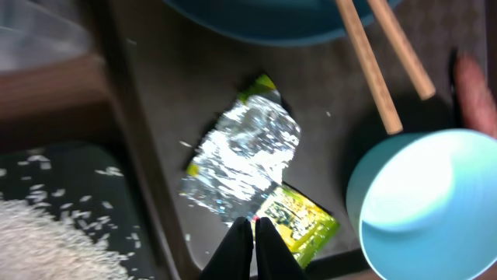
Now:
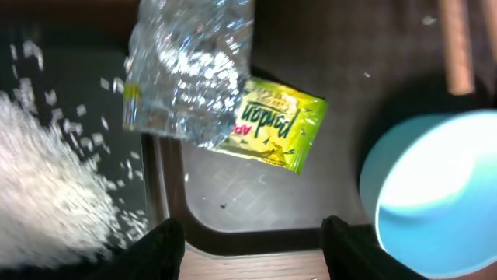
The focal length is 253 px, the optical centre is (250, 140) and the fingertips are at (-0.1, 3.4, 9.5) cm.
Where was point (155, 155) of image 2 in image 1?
[154, 224]
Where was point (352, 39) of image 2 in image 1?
[307, 87]
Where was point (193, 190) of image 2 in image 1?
[197, 248]
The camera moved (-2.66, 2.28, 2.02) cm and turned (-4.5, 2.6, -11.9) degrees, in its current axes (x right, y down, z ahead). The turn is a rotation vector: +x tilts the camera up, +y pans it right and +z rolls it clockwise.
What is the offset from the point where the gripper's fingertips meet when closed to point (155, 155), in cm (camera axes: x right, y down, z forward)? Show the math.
In image 1: (154, 224)
Lens distortion: small
Without the rotation = (154, 224) rotated by (4.5, -2.6, 11.9) degrees = (129, 181)
Parallax in x = 129 - 155 = -26 px
Pixels from centre = 129 - 250 = -121 px
Depth = (focal length * move right - pixels from centre * move ahead) / parallax = (253 * (-2.66) - (-121) * 2.02) / (-26) = (-672.98 - (-244.42)) / (-26) = -428.56 / (-26) = 16.5 cm
Right of the camera = (x - centre x) * depth / focal length = (155 - 250) * 16.5 / 253 = -6.2 cm
Down from the camera = (y - centre y) * depth / focal length = (155 - 140) * 16.5 / 253 = 1.0 cm
Offset = (right, down, depth) - fingertips = (-6.2, 1.0, 16.5) - (-0.1, 3.4, 9.5) = (-6.1, -2.4, 7.0) cm
Between the fingers? no
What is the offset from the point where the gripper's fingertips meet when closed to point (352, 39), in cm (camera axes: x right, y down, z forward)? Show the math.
In image 1: (307, 87)
Lens distortion: small
Without the rotation = (307, 87) rotated by (4.5, -2.6, 11.9) degrees = (308, 79)
Parallax in x = 308 - 352 = -44 px
Pixels from centre = 308 - 250 = 58 px
Depth = (focal length * move right - pixels from centre * move ahead) / parallax = (253 * (-2.66) - 58 * 2.02) / (-44) = (-672.98 - 117.16) / (-44) = -790.14 / (-44) = 18.0 cm
Right of the camera = (x - centre x) * depth / focal length = (352 - 250) * 18.0 / 253 = 7.3 cm
Down from the camera = (y - centre y) * depth / focal length = (39 - 140) * 18.0 / 253 = -7.2 cm
Offset = (right, down, depth) - fingertips = (7.3, -7.2, 18.0) - (-0.1, 3.4, 9.5) = (7.4, -10.6, 8.5) cm
Between the fingers? no
